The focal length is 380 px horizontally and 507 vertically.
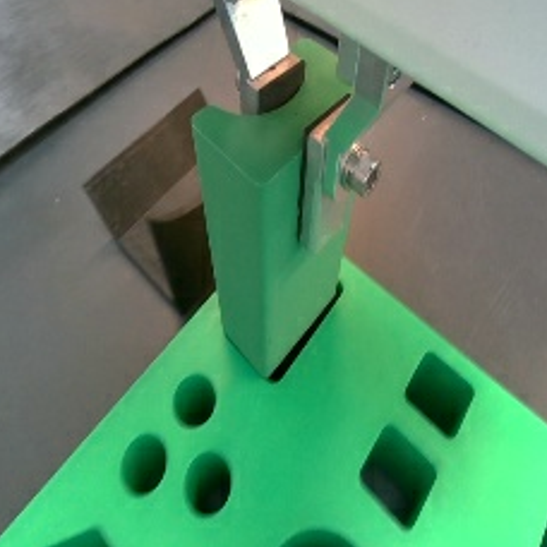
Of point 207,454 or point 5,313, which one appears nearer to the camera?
point 207,454

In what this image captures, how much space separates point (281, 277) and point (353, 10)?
90mm

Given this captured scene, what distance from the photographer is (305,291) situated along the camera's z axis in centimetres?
17.8

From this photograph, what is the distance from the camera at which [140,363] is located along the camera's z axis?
25.3 centimetres

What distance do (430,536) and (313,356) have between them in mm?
79

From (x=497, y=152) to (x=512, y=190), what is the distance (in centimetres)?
3.7

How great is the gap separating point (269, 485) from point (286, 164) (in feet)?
0.357

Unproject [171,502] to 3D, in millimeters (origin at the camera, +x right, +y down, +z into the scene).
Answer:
(-46, 77, 166)

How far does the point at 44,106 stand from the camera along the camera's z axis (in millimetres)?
362

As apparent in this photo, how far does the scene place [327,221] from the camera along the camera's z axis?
14.2 centimetres

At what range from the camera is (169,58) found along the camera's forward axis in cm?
42.6

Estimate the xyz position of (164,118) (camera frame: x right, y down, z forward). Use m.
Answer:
(-0.092, -0.098, 0.317)

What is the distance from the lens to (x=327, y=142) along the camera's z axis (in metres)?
0.115

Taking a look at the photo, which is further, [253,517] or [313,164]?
[253,517]

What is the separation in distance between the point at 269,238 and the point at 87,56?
1.154ft

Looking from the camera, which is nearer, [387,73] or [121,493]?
[387,73]

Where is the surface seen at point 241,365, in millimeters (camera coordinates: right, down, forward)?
(-17, 36, 195)

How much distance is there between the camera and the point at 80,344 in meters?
0.261

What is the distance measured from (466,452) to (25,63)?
0.431 m

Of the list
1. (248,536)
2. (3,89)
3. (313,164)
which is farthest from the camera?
(3,89)

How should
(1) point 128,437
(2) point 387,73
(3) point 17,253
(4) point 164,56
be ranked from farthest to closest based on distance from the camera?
1. (4) point 164,56
2. (3) point 17,253
3. (1) point 128,437
4. (2) point 387,73

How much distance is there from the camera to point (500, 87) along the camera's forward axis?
6.2cm

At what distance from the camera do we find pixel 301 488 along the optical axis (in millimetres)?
167
